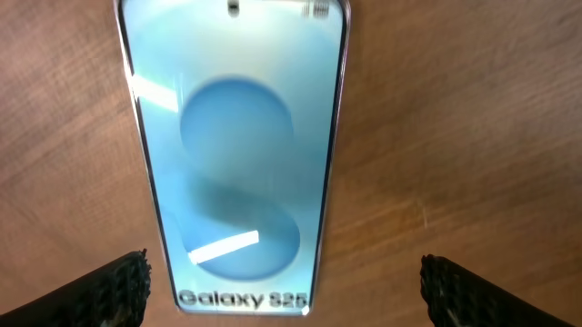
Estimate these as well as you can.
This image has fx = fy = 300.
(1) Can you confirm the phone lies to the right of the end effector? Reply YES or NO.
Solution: NO.
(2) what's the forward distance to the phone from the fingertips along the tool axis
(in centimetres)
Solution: Around 2.7 centimeters.
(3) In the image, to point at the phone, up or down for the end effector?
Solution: Up.
